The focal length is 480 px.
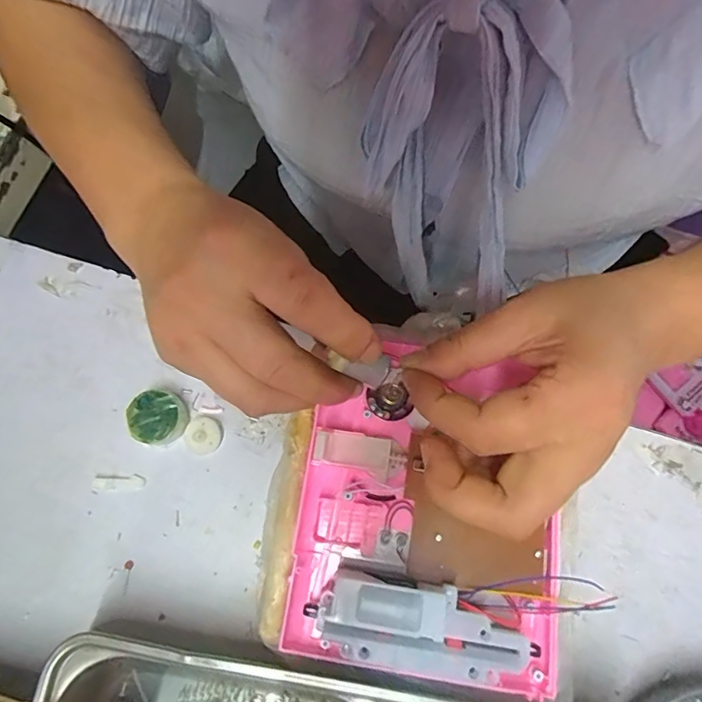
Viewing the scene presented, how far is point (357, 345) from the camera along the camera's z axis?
0.190m

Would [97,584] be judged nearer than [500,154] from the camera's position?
No

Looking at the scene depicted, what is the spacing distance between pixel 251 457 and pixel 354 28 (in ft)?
0.771

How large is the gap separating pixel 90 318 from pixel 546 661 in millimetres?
337

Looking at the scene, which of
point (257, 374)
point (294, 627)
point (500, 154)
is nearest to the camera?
point (257, 374)

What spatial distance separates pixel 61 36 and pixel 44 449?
24.2 cm

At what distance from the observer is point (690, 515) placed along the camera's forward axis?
287mm

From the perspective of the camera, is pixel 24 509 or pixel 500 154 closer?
pixel 500 154

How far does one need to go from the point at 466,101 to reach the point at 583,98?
0.162 feet

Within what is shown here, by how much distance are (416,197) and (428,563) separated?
189 mm

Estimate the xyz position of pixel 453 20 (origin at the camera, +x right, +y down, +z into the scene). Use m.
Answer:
(0.038, -0.123, 0.179)

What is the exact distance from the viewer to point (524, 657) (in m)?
0.217

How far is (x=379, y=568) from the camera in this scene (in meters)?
0.248

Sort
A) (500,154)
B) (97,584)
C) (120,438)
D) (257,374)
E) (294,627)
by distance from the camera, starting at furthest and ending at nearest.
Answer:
(120,438) > (97,584) > (294,627) > (500,154) > (257,374)

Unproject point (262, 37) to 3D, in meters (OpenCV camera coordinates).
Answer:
(-0.041, -0.146, 0.223)

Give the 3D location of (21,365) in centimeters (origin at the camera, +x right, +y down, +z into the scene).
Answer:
(-21.9, 1.0, 31.9)

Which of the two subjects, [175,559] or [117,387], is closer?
[175,559]

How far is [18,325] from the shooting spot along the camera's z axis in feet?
1.075

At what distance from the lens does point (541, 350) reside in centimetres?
19.4

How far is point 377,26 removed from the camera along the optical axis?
20.9 cm

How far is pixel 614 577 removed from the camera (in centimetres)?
28.0

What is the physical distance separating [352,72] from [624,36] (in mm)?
112

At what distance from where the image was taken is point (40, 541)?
0.287 m
